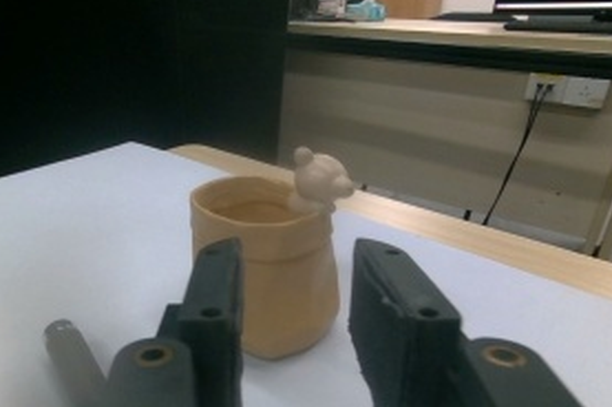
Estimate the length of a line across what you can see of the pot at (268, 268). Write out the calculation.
Actual size ≈ 10.8 cm
Opposite edges: (258, 176), (272, 359)
Apparent size = sqrt((272 - 258)^2 + (359 - 176)^2) = 184 px
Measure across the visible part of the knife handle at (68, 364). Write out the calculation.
Actual size ≈ 2.1 cm
Opposite edges: (53, 372), (91, 354)
Apparent size = sqrt((91 - 53)^2 + (372 - 354)^2) = 42 px
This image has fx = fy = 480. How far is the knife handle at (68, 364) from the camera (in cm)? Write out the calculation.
Distance = focal length * actual size / apparent size = 480 * 2.1 / 42 = 24.0 cm
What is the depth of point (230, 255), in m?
0.097
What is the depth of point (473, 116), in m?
1.345
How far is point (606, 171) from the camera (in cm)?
119.7
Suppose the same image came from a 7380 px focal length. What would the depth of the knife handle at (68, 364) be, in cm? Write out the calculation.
Distance = focal length * actual size / apparent size = 7380 * 2.1 / 42 = 369.0 cm
